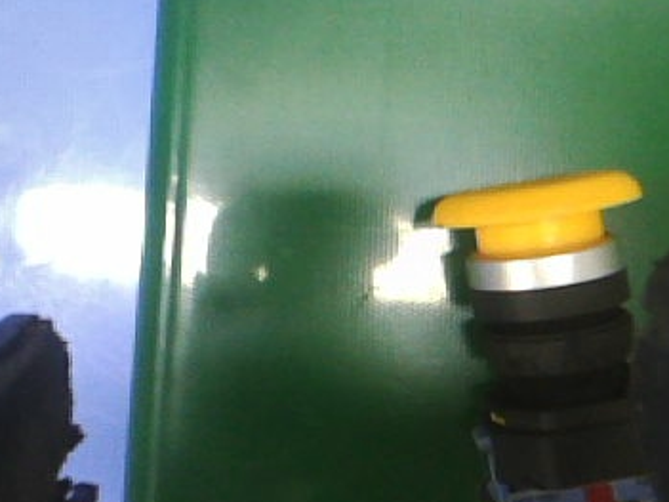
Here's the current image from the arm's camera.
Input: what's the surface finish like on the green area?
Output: It's glossy with a fine woven-looking texture and bright reflections.
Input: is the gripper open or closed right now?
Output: Looks open
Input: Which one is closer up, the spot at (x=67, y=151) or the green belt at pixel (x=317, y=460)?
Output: green belt at pixel (x=317, y=460)
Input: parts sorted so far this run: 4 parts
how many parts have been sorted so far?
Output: 4 parts have been sorted so far.
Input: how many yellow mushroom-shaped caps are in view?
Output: Just one
